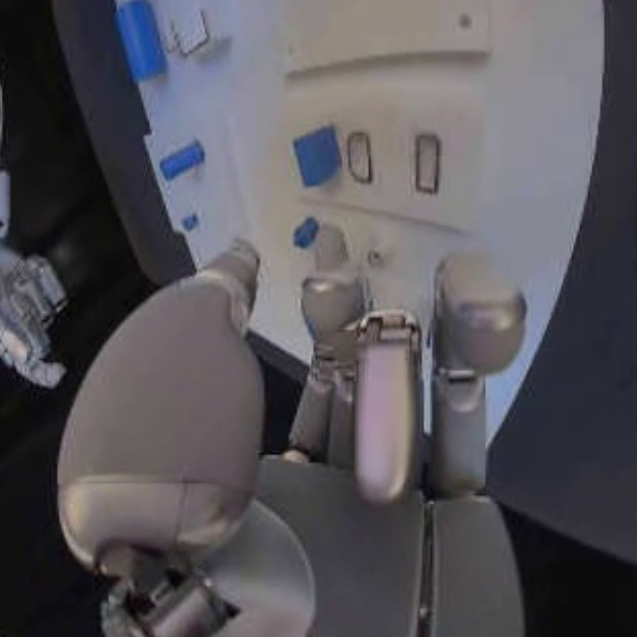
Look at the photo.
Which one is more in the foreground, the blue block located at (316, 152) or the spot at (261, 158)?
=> the blue block located at (316, 152)
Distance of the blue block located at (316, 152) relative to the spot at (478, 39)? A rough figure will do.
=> ~91 mm
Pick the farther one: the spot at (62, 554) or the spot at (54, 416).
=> the spot at (54, 416)
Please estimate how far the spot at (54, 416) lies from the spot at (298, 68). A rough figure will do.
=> ~1125 mm
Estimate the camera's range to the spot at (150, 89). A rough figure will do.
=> ~214 mm
